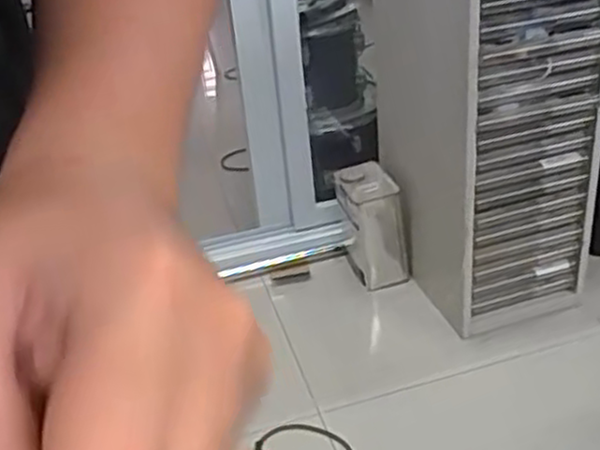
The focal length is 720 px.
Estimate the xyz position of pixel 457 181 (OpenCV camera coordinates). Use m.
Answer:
(0.287, -0.080, 1.316)

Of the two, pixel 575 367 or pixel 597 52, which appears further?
pixel 575 367

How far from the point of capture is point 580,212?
1383 mm

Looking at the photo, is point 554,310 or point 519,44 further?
point 554,310

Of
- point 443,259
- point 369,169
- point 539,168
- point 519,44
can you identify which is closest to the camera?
point 519,44

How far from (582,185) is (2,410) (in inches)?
53.21

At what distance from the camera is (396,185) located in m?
1.547

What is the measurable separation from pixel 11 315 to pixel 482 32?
112.4 cm

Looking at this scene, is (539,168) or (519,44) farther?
(539,168)

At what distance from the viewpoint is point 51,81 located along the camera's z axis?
27.5 cm

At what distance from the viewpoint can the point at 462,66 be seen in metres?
1.233

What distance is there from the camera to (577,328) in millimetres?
1459

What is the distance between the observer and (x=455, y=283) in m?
1.411

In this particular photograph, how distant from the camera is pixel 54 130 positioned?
24.7cm

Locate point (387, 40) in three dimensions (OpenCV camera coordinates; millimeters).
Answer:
(179, -374, 1457)

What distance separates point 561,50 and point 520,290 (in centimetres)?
51.2

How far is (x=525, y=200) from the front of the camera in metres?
1.356

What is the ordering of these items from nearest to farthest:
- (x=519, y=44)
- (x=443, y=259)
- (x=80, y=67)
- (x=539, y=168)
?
(x=80, y=67), (x=519, y=44), (x=539, y=168), (x=443, y=259)

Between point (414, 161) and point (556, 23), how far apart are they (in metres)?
0.402

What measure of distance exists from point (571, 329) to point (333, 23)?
935mm

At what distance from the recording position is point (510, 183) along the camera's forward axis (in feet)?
4.321

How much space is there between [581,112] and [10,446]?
126.2 cm

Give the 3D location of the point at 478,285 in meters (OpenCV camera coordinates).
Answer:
(0.348, 0.118, 1.407)
